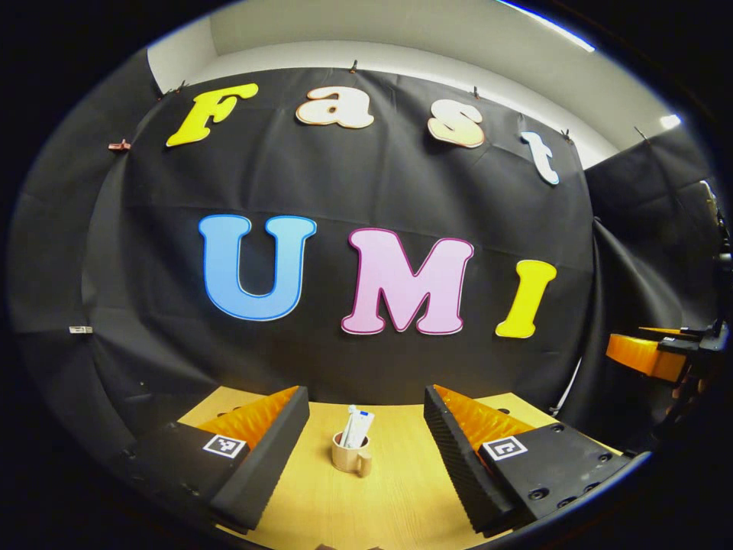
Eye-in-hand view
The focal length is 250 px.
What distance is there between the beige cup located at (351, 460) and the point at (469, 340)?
Looks like 521 mm.
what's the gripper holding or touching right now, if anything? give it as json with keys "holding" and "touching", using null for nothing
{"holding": null, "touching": null}
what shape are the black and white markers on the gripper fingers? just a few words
square
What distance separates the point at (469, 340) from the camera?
Roughly 689 mm from the viewpoint.
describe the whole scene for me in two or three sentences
a fisheye view shows two black and orange gripper fingers open over a light wooden table, with a beige mug between them that has a white and blue item sticking out. behind it hangs a black cloth backdrop with big colorful letters spelling "fast umi". part of another black and orange device is visible at the right side.
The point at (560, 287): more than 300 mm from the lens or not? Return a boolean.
true
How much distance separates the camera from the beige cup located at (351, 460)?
I'd say 383 mm.
